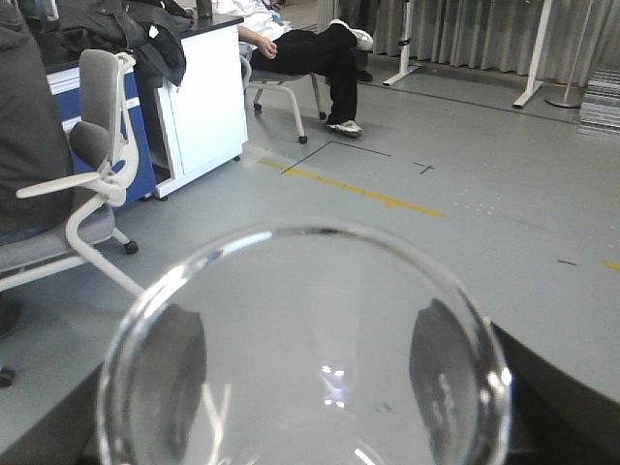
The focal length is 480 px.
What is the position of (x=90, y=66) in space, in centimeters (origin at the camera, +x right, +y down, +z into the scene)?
(-73.3, -50.6, 162.8)

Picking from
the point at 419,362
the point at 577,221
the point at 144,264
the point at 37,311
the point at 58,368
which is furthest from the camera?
the point at 577,221

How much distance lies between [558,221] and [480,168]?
22.48 inches

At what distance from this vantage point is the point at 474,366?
3.44 inches

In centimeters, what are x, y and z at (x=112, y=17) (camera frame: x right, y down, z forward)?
(-76.3, -77.7, 188.9)

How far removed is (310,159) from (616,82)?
218.3 cm

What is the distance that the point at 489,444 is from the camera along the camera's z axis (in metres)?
0.077

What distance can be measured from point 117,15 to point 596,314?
82.22 inches

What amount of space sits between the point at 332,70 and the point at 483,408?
2.942 meters

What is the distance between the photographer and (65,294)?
185.7cm

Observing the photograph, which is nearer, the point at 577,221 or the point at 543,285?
the point at 543,285

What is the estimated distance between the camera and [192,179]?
2516mm

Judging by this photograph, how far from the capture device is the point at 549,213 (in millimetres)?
2261

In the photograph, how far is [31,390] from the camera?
4.834 ft

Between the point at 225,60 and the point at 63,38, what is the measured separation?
79.4 cm

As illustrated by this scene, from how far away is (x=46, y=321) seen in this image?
1.734 metres

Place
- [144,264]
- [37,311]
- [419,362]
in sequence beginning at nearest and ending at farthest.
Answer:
[419,362]
[37,311]
[144,264]

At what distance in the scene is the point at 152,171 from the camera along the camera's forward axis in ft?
7.449

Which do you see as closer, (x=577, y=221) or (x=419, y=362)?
(x=419, y=362)

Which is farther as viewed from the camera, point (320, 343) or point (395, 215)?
point (395, 215)

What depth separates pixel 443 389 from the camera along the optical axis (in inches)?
3.69

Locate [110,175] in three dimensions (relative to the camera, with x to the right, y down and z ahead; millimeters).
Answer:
(-600, -123, 1464)

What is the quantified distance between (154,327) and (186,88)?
2.349m
